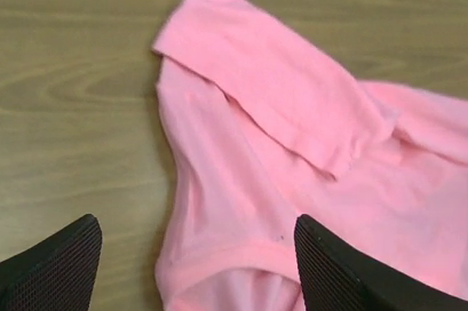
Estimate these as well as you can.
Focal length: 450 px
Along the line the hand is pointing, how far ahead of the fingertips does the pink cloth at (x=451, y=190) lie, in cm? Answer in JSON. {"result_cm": 15.0}
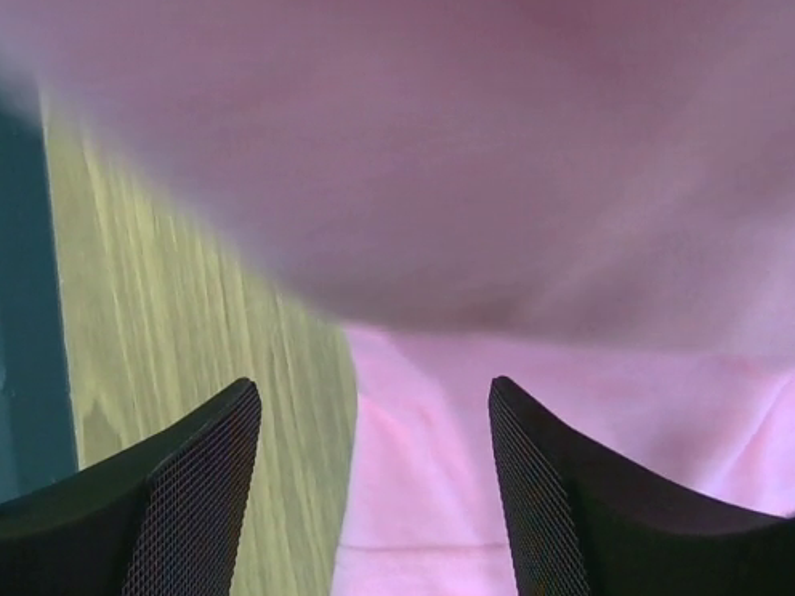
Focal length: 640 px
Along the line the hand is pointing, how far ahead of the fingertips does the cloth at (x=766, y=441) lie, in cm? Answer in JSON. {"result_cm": 1.4}
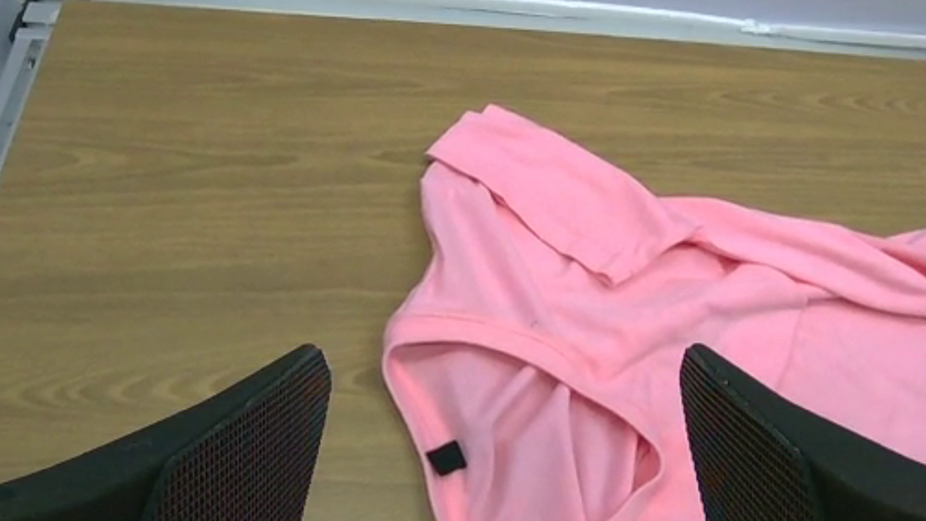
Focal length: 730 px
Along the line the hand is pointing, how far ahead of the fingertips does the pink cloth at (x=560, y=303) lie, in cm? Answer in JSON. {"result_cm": 19.5}
